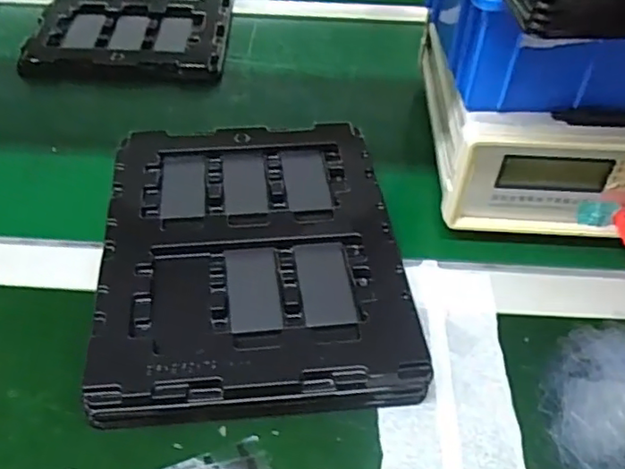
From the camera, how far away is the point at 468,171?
17.93 inches

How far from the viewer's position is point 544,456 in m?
0.371

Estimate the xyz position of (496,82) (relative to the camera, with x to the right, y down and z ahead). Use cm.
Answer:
(13.0, -10.6, 44.1)

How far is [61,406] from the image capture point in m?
0.376

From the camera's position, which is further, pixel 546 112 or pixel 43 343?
pixel 546 112

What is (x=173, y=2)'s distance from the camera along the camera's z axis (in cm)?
74.5

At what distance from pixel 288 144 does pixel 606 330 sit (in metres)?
0.298

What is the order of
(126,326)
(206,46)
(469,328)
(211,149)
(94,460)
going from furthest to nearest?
1. (206,46)
2. (211,149)
3. (469,328)
4. (126,326)
5. (94,460)

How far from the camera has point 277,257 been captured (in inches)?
17.81

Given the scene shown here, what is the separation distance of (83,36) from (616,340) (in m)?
0.618

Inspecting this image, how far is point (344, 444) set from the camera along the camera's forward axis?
0.372m

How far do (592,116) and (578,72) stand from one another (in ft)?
0.113

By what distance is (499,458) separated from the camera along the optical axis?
370 mm

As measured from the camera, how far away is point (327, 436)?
37.5 cm

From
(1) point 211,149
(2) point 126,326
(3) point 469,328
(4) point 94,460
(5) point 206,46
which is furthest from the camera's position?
(5) point 206,46

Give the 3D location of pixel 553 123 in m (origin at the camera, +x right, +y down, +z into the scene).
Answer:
(0.173, -0.079, 0.449)

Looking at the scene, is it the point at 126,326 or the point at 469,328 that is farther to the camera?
the point at 469,328

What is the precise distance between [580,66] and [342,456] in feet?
1.021

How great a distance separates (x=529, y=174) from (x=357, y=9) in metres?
0.414

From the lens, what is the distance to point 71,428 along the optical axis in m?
0.366

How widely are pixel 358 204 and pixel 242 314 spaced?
0.138 m

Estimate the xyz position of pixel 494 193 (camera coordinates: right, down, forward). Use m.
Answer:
(0.142, -0.031, 0.481)

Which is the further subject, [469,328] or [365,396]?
[469,328]
